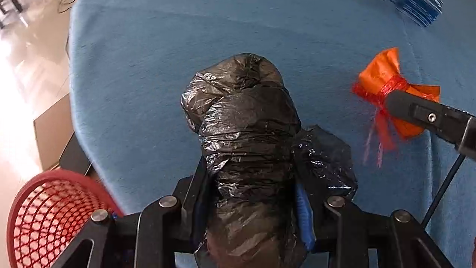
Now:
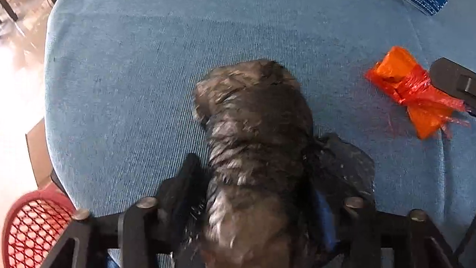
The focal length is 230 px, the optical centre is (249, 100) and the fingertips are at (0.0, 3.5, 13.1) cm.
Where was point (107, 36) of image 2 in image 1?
[134, 28]
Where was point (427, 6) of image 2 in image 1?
[421, 18]
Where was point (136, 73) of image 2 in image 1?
[161, 66]
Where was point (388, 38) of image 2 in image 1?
[384, 45]
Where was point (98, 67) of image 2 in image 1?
[126, 56]
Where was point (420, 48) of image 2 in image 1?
[412, 55]
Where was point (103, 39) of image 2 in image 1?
[130, 31]
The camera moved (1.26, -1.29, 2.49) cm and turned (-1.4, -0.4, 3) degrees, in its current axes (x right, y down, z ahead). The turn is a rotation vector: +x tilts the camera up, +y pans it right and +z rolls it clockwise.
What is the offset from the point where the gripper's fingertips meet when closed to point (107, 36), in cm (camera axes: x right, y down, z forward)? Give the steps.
Match in image 1: (134, 28)
Lens distortion: too large to triangulate
Depth by eye: about 16.8 cm
Right of the camera: about -12.4 cm
Down from the camera: about -5.6 cm
Offset = (right, down, depth) - fingertips = (-12.4, -5.6, 16.8) - (0.0, 3.5, 13.1) = (-12.4, -9.1, 3.7) cm
Would closing now pinch that exact spot? no
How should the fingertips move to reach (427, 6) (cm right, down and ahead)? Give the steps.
Match in image 1: (421, 18)
Lens distortion: too large to triangulate
Depth by eye: about 18.4 cm
Right of the camera: about 20.0 cm
Down from the camera: about -10.5 cm
Offset = (right, down, depth) - fingertips = (20.0, -10.5, 18.4) - (0.0, 3.5, 13.1) = (20.0, -14.0, 5.3) cm
Would closing now pinch that exact spot? no
